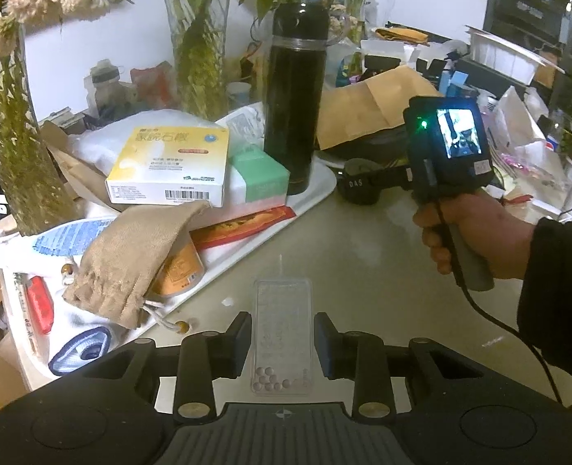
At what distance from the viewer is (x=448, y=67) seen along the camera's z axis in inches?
21.82

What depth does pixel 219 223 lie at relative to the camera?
33.6 centimetres

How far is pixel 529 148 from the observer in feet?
1.613

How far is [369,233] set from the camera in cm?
35.9

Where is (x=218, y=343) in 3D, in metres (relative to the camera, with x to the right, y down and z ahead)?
(-0.024, 0.039, 0.101)

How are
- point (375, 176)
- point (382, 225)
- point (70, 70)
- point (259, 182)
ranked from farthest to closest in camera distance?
point (70, 70)
point (382, 225)
point (259, 182)
point (375, 176)

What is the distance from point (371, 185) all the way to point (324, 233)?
0.277 feet

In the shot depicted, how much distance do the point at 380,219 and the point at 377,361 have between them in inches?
12.58

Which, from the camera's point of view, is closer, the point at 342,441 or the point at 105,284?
the point at 342,441

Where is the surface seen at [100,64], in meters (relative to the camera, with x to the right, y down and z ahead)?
(-0.414, -0.387, 0.517)

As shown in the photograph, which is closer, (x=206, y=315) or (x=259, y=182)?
(x=206, y=315)

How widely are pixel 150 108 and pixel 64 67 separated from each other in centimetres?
31.1

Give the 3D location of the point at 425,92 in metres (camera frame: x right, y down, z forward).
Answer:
(0.203, -0.207, 0.380)

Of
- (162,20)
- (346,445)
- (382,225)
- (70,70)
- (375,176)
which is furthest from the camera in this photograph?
(162,20)

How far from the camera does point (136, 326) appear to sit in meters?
0.202

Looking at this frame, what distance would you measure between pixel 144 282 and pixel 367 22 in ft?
4.586

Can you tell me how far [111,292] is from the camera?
0.196m

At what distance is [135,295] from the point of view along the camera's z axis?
20.0 centimetres

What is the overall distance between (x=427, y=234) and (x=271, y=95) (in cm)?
22.6

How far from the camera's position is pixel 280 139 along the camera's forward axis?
0.350m

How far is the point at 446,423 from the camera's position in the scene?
0.049m

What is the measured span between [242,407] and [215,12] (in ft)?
1.357

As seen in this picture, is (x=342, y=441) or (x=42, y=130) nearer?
(x=342, y=441)
